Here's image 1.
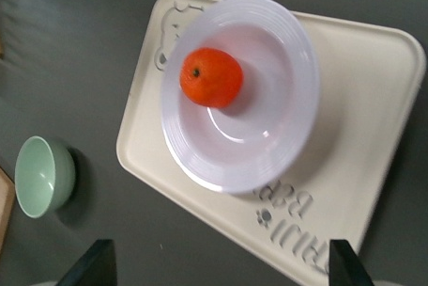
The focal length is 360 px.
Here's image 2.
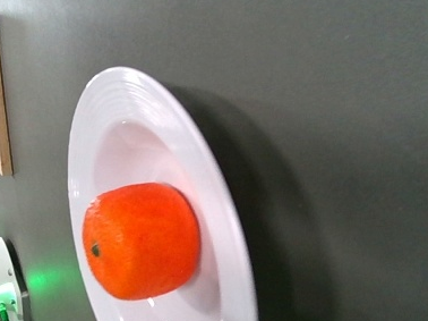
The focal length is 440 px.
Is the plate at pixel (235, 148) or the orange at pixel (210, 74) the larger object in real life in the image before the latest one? The plate
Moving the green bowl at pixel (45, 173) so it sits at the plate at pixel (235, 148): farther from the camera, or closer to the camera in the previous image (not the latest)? Closer
